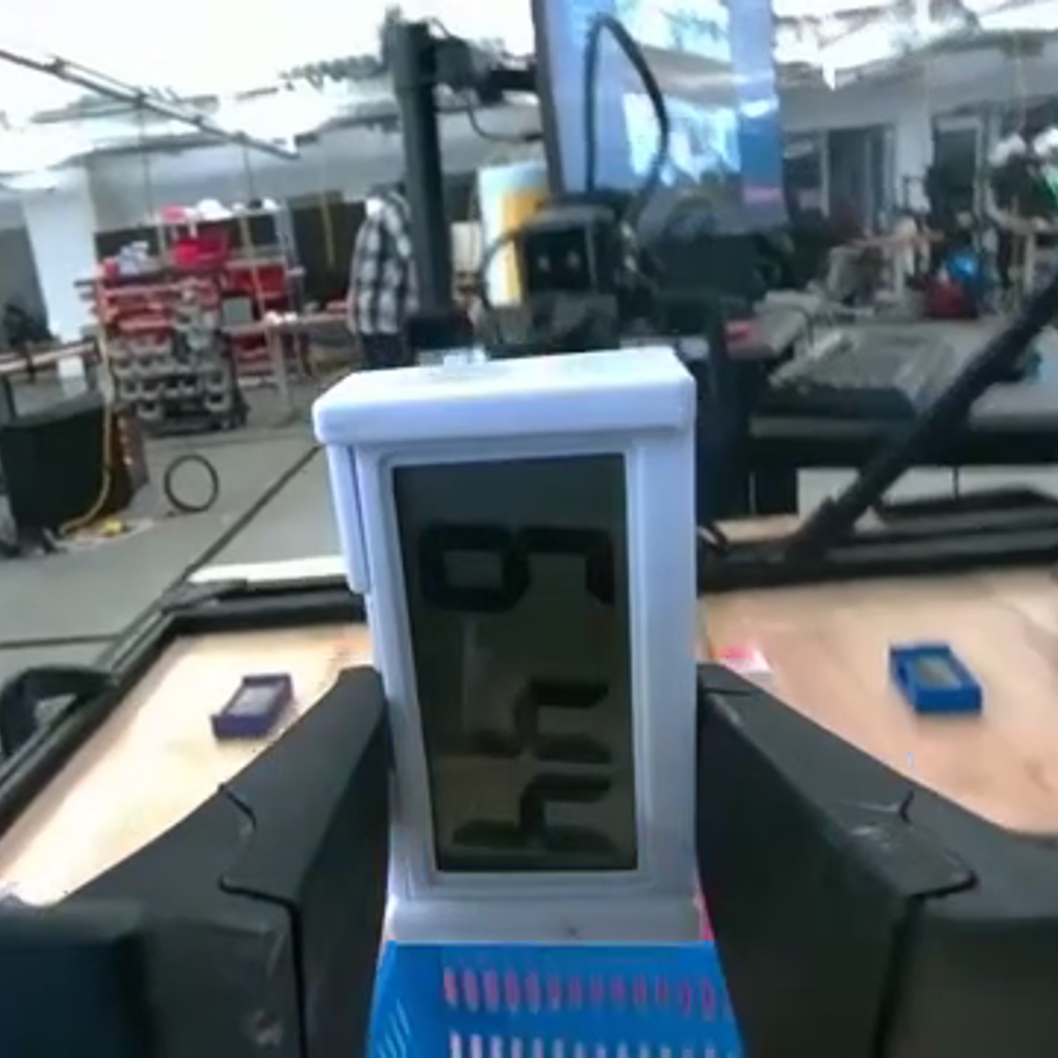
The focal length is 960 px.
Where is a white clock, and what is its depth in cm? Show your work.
Location: (512, 459)
Opposite edges: (375, 646), (693, 644)
Size in the image = sqrt((693 - 375)^2 + (646 - 644)^2) = 318 px
Actual size: about 3.2 cm
Depth = focal length * actual size / size in the image = 960 * 3.2 / 318 = 9.7 cm
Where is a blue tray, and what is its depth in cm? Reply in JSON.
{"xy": [486, 1000], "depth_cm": 31.6}
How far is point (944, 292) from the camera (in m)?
4.726
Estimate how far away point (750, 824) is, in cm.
8.2
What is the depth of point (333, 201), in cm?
494.6
